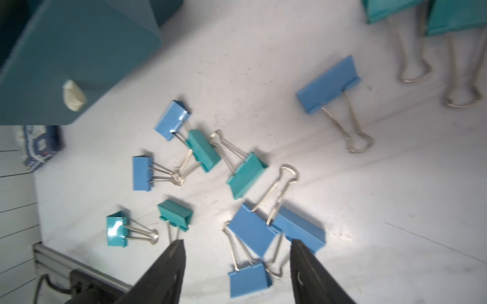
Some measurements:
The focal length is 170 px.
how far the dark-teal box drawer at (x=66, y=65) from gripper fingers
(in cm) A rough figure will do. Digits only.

18

